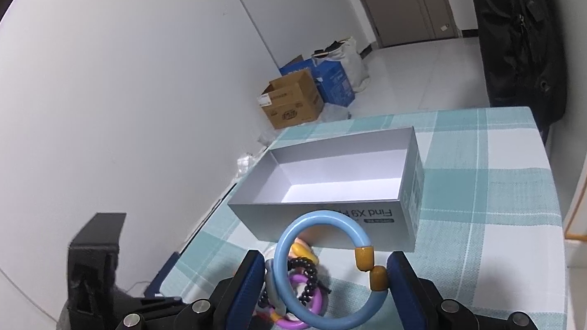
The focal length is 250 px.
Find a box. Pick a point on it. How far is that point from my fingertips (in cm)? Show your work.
Where the fingertips would meet: at (329, 258), depth ≈ 12.9 cm
Box: at (291, 101), depth ≈ 117.6 cm
Forward = object depth - fingertip depth = 117.6 - 12.9 = 104.7 cm
Right of the fingertips ≈ -17.5 cm
Down from the fingertips ≈ -46.2 cm
Total distance = √(forward² + right² + down²) = √(104.7² + (-17.5)² + (-46.2)²) = 115.8 cm
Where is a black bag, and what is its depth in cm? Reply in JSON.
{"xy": [522, 52], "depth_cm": 28.4}
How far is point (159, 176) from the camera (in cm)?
90.7
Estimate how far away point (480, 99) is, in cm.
103.6
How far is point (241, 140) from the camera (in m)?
1.236
